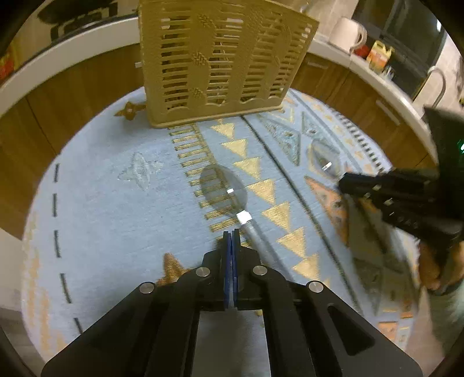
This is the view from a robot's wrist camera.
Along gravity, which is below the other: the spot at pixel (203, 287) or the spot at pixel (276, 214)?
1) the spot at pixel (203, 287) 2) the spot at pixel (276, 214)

2) the spot at pixel (276, 214)

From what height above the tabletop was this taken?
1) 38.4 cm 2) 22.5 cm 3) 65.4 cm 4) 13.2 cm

4) 13.2 cm

